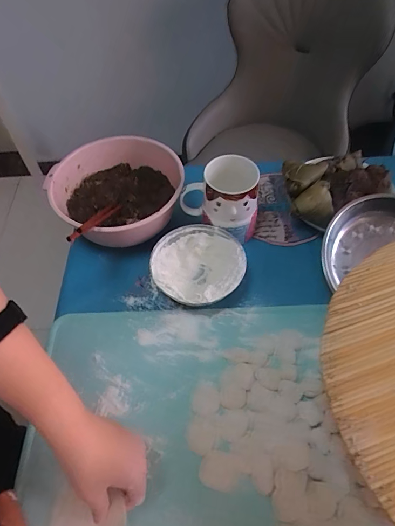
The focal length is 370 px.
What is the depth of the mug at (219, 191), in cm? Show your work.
Edge pixels: (183, 189), (255, 226)
Actual size ≈ 12.8 cm
Size in the image = sqrt((255 - 183)^2 + (226 - 189)^2) = 81 px
Depth = focal length * actual size / size in the image = 370 * 12.8 / 81 = 58.5 cm
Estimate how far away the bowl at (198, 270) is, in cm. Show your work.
Edge pixels: (149, 263), (247, 263)
Actual size ≈ 15.1 cm
Size in the image = 247 - 149 = 98 px
Depth = focal length * actual size / size in the image = 370 * 15.1 / 98 = 57.0 cm
